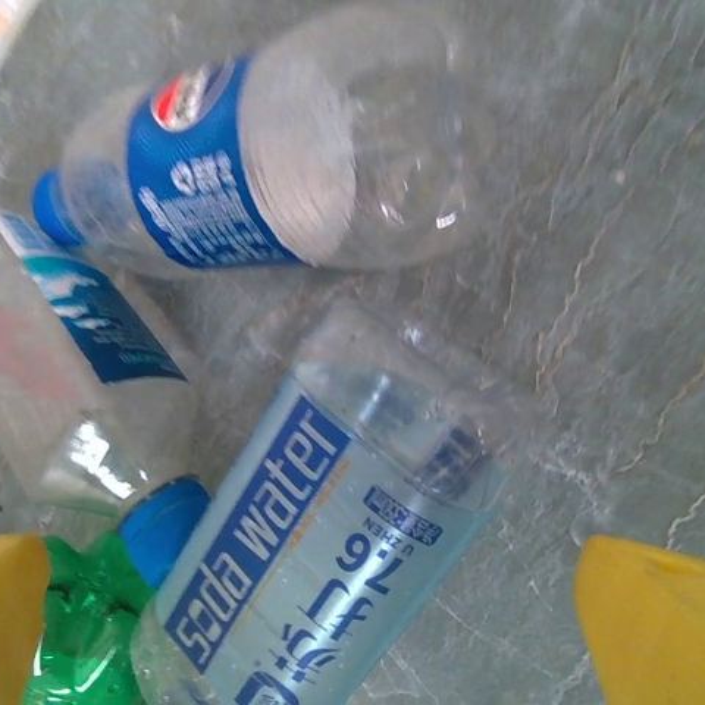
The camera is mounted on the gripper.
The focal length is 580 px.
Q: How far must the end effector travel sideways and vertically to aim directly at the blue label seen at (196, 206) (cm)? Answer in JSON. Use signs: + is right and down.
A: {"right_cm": -3.1, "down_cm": -4.0}
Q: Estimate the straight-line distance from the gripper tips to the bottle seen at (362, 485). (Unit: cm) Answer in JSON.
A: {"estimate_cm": 2.7}
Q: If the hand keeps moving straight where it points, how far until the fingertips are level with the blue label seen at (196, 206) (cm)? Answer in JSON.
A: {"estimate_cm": 8.3}
